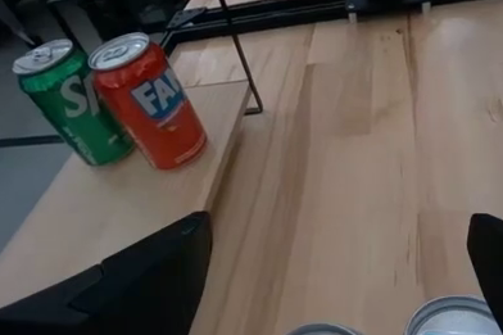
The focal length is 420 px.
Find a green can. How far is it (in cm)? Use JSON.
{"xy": [69, 103], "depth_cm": 37.9}
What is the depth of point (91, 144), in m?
0.415
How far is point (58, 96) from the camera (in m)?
0.373
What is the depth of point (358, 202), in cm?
39.6
